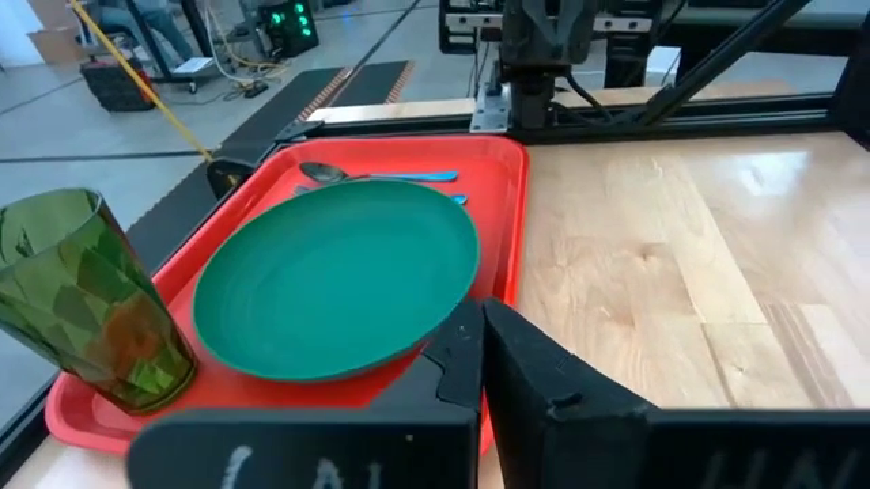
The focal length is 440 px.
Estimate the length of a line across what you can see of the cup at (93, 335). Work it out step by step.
Actual size: about 17.0 cm
Edge pixels: (16, 201), (139, 414)
Size in the image = sqrt((139 - 16)^2 + (414 - 201)^2) = 246 px
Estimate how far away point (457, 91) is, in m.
3.231
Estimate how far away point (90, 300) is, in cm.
26.9
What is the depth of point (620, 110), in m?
0.562
